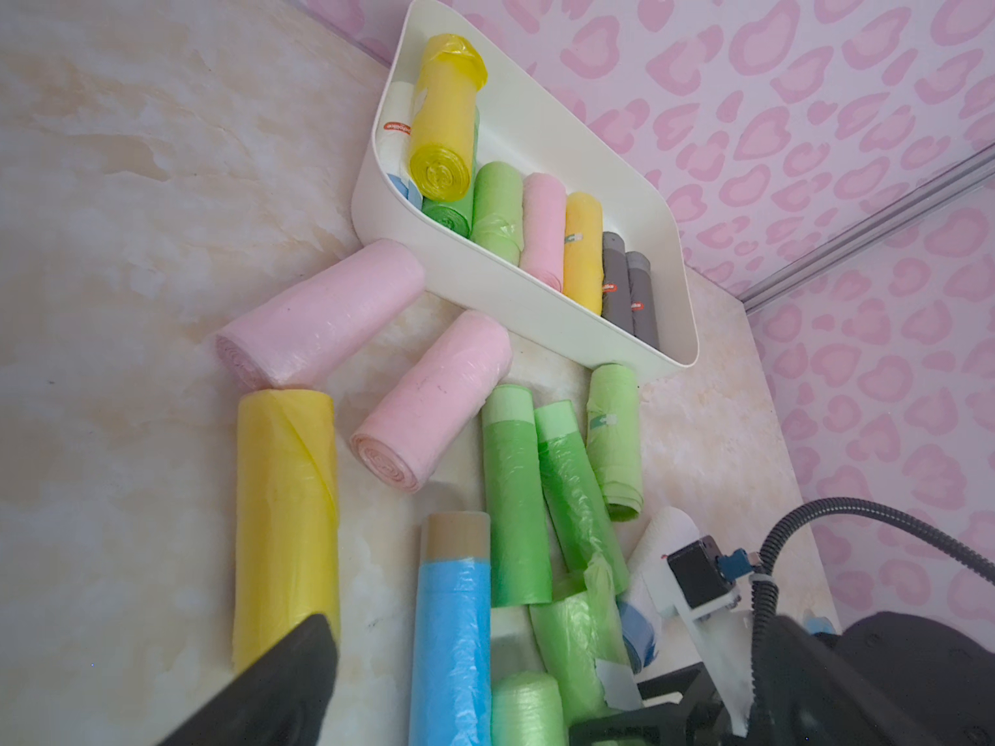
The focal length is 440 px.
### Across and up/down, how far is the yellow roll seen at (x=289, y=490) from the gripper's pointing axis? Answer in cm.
left: 12.5 centimeters; down: 4.8 centimeters

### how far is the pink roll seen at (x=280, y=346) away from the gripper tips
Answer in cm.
about 21.0 centimeters

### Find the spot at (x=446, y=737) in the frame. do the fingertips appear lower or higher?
higher

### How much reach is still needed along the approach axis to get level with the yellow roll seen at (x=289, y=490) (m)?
about 0.106 meters

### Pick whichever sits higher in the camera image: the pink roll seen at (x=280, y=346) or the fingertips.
the pink roll seen at (x=280, y=346)

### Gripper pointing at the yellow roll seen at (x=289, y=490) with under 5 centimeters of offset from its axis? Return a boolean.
false

